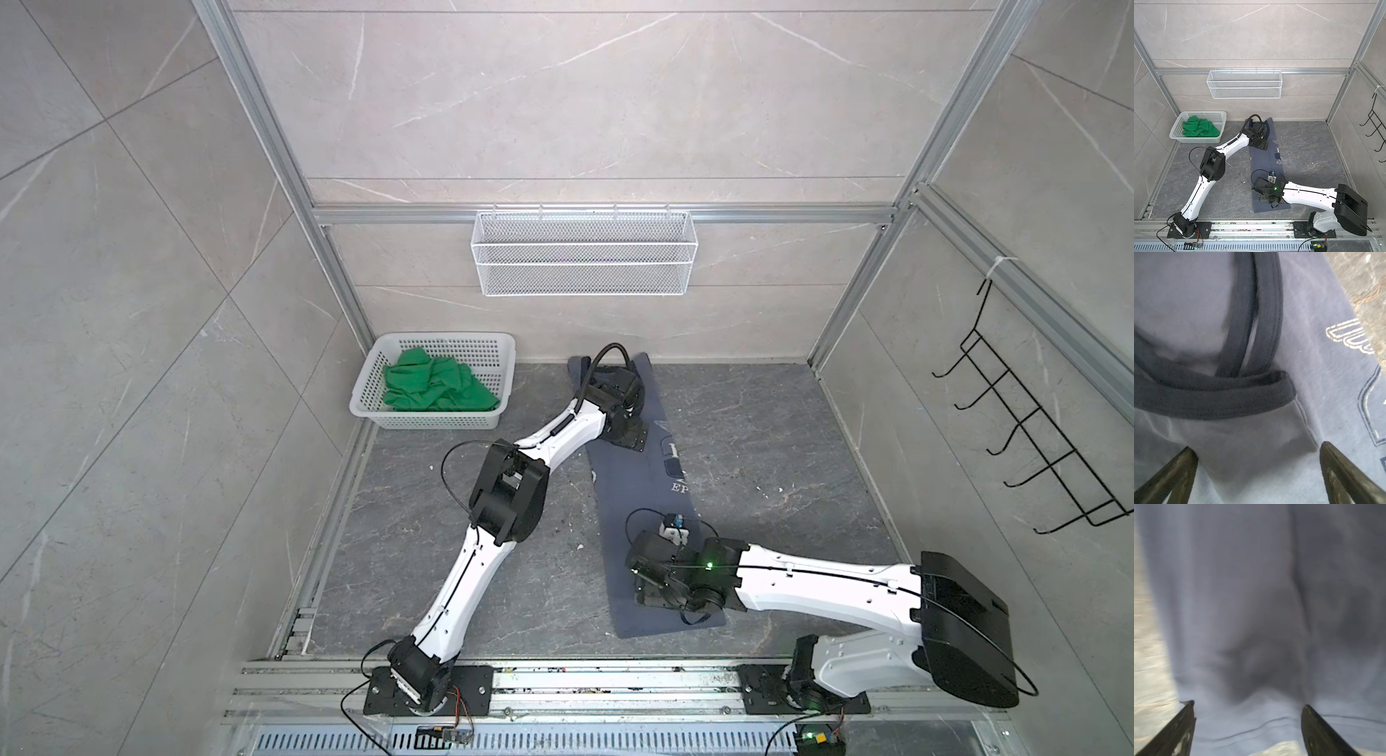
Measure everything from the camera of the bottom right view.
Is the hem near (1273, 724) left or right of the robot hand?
Right.
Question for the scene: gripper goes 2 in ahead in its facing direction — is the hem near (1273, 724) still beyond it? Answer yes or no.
no
